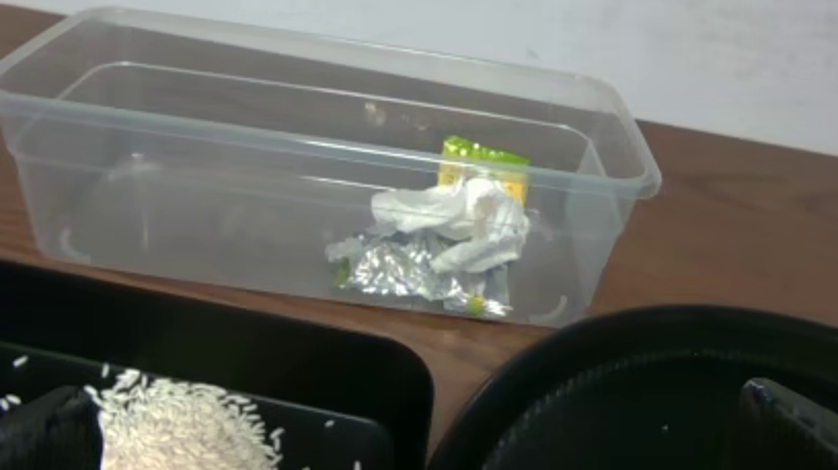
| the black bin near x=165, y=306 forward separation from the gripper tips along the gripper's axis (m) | 0.158 |
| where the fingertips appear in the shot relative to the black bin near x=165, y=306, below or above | below |
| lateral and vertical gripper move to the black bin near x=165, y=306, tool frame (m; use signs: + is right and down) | [-0.105, 0.098] |
